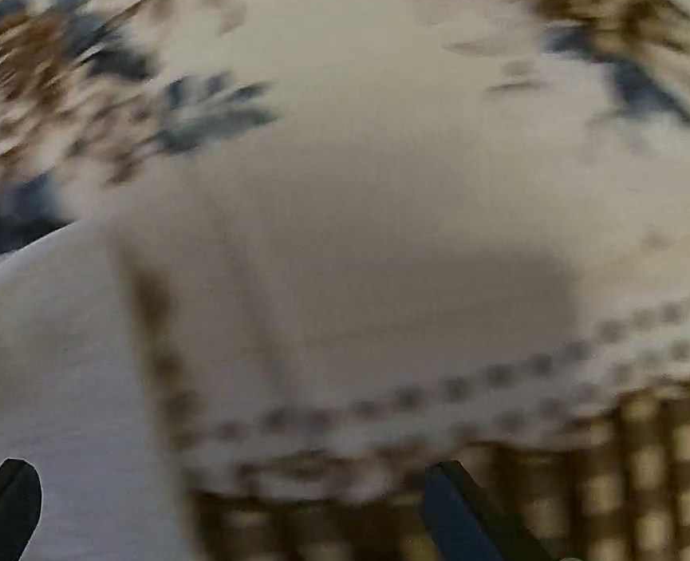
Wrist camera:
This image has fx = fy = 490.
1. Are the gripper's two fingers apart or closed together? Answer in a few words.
Apart, in an open position
2. I want to know how far the spot at pixel <329, 349> is from the camera.
23.8cm
3. Say the depth of the spot at pixel <80, 184>.
27.7cm
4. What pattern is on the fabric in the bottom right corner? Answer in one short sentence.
It has a brown and cream checked pattern.
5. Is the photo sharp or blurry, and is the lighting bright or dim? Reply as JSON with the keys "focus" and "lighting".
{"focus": "blurry", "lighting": "dim"}
6. Let me know the depth of the spot at pixel <426, 272>.
24.6cm
7. What's the camera depth reading for the spot seen at <10, 440>?
23.0cm
